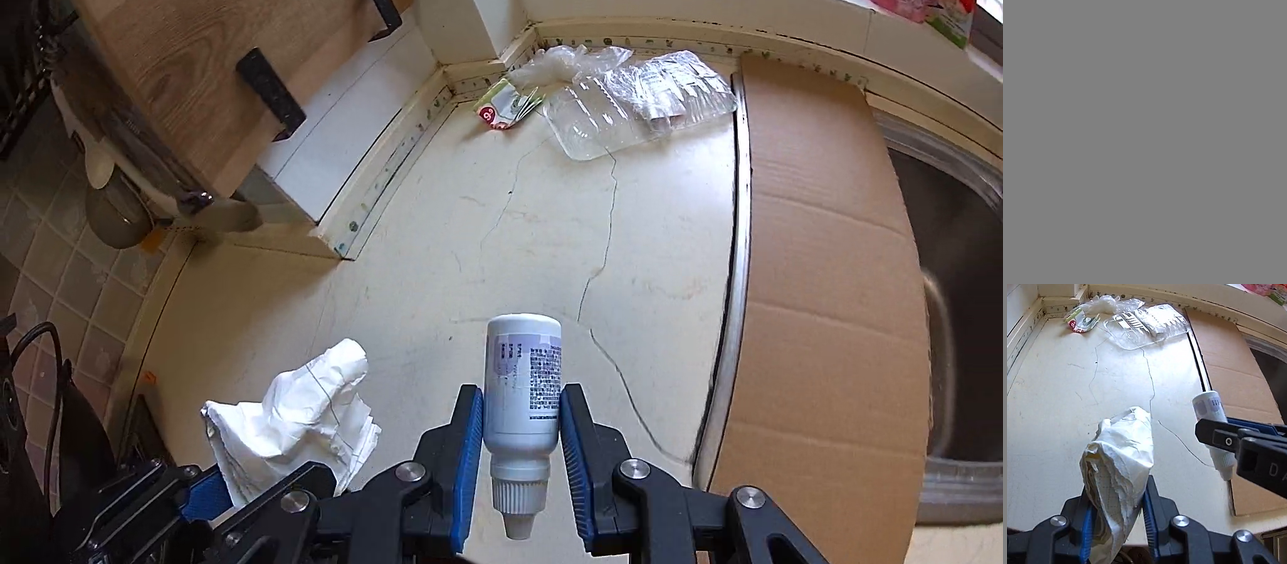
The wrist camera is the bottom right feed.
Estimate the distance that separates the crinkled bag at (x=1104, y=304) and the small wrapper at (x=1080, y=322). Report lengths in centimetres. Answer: 7.4
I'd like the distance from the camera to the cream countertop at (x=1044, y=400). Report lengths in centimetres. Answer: 29.9
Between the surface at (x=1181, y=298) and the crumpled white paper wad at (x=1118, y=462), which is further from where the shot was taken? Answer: surface at (x=1181, y=298)
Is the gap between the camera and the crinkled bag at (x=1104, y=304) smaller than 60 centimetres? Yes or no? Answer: Yes.
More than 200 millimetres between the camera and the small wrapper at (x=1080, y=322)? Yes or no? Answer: Yes.
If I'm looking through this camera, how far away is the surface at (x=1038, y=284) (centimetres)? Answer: 36.7
